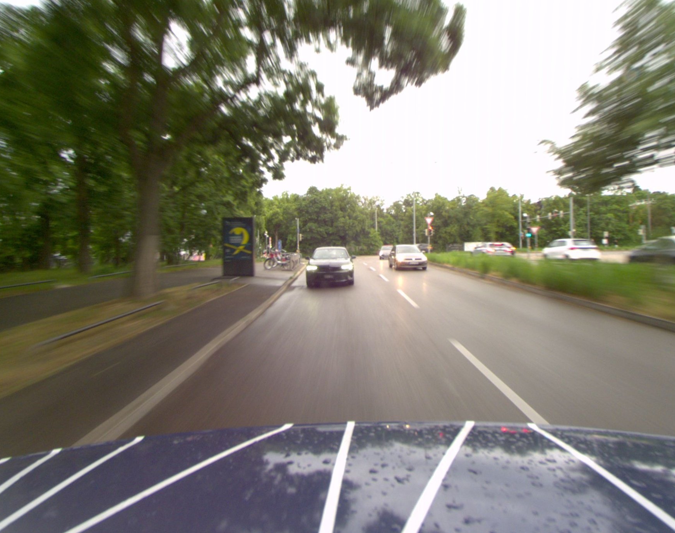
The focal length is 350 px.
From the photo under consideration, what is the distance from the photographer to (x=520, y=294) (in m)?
10.4

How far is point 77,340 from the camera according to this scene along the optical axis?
519 cm

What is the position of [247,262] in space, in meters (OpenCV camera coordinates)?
(-3.86, -0.20, 15.42)

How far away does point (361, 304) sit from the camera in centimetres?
950

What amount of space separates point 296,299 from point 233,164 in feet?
23.0

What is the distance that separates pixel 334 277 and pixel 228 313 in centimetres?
491

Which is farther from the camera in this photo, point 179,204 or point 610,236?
point 610,236

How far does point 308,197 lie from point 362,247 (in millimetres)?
14785

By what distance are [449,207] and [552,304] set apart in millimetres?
61444

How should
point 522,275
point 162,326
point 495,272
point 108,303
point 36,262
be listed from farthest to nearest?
point 36,262 > point 495,272 > point 522,275 > point 108,303 > point 162,326

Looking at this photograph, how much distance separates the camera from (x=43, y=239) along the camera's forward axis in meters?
26.1

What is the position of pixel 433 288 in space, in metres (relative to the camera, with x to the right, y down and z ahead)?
(3.38, 0.75, 12.29)

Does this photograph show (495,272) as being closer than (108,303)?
No

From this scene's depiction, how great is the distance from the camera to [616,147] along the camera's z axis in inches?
313

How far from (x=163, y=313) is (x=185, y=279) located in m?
7.64

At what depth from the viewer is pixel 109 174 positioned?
14715 millimetres

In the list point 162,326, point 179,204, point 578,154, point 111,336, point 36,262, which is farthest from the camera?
point 36,262

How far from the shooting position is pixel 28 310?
836 centimetres

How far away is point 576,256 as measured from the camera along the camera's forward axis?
19078mm

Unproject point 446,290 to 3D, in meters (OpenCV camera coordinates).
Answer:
(3.64, 0.79, 11.66)

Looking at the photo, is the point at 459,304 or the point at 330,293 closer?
the point at 459,304

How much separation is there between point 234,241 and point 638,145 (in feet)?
44.9

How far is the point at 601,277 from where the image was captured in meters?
8.49
